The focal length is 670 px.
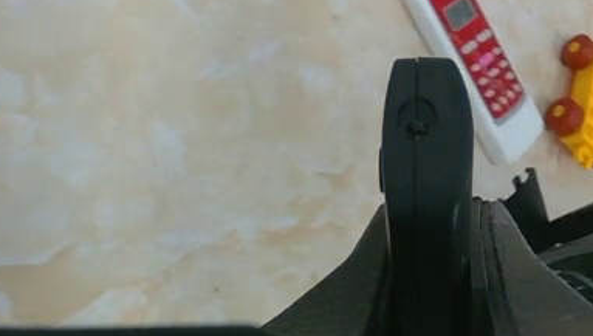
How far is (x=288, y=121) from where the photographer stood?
35.7 centimetres

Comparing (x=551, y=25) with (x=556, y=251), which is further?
(x=551, y=25)

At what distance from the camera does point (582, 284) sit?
0.890 feet

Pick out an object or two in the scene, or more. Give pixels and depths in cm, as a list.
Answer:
- remote control (426, 161): 10.2 cm

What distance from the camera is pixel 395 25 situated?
410mm

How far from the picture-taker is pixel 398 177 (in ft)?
0.337

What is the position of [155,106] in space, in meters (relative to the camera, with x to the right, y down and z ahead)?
(-0.061, -0.029, 0.322)

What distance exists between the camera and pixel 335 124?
37.2 centimetres

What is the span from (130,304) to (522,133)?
0.870ft

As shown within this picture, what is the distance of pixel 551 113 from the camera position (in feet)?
1.532

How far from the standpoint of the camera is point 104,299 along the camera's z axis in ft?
0.979

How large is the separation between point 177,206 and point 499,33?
270 mm

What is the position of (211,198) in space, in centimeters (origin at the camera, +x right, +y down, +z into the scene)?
(-3.7, 1.4, 32.9)

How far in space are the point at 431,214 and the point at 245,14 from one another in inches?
10.69

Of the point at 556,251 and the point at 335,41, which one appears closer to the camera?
the point at 556,251

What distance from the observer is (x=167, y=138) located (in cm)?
32.3
